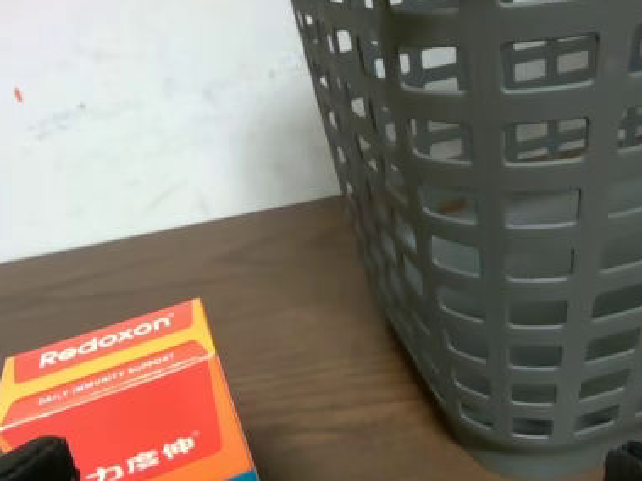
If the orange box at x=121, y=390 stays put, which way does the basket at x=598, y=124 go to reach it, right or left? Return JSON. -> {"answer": "left"}
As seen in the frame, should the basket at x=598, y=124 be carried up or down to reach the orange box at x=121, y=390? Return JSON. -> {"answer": "down"}
